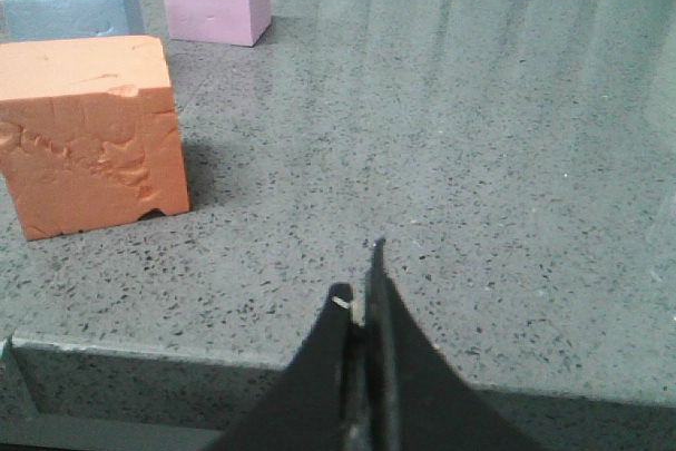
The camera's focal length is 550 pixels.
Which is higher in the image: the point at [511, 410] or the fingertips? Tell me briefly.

The fingertips are higher in the image.

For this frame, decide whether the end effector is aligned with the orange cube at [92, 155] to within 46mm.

nope

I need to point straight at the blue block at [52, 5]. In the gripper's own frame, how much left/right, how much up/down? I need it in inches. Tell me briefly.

It's 6.4in to the left and 2.0in up.

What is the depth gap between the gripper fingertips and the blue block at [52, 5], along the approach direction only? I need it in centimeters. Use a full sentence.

Measured along the approach axis, the fingertips are short of the blue block at [52, 5] by 20.6cm.

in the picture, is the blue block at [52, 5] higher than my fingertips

Yep.

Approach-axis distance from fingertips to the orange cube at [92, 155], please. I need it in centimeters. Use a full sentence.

In the pointing direction, the distance still to close between the jaws and the orange cube at [92, 155] is 9.8cm.

